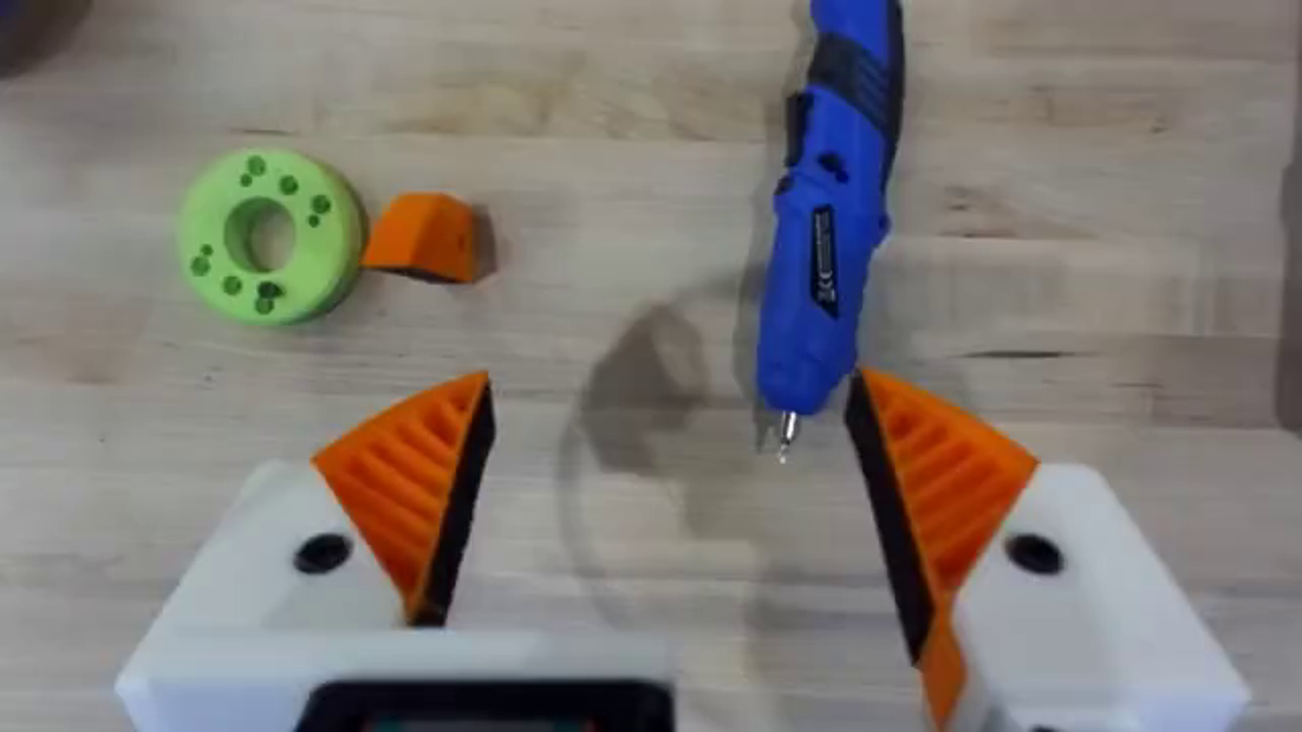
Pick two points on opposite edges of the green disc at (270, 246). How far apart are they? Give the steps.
True size ~ 8.7 cm
Opposite edges: (270, 149), (270, 324)
Apparent size = 324 - 149 = 175 px
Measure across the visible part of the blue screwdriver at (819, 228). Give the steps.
True size ~ 5.2 cm
Opposite edges: (778, 223), (885, 236)
Apparent size = sqrt((885 - 778)**2 + (236 - 223)**2) = 108 px
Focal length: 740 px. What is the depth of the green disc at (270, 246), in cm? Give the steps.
Distance from the camera = focal length * true size / apparent size = 740 * 8.7 / 175 = 36.8 cm
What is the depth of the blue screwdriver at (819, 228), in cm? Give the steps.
Distance from the camera = focal length * true size / apparent size = 740 * 5.2 / 108 = 35.6 cm
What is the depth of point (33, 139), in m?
0.40
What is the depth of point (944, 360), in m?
0.38
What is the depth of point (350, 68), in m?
0.39
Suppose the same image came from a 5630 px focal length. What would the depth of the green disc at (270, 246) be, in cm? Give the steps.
Distance from the camera = focal length * true size / apparent size = 5630 * 8.7 / 175 = 279.9 cm
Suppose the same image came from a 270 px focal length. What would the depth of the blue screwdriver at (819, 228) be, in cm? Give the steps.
Distance from the camera = focal length * true size / apparent size = 270 * 5.2 / 108 = 13.0 cm
